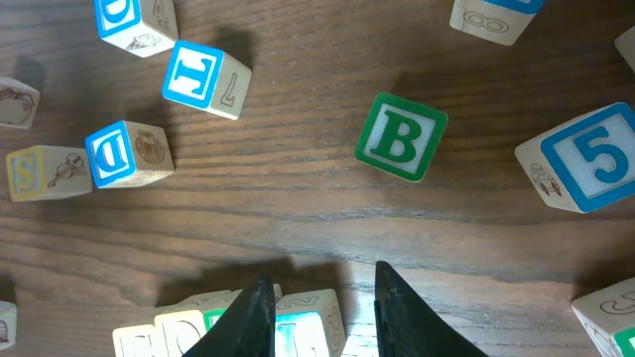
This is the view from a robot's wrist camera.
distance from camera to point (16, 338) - 9 in
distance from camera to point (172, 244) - 8 in
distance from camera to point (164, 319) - 6 in
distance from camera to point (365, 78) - 6 in
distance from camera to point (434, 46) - 6 in
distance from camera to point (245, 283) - 7 in
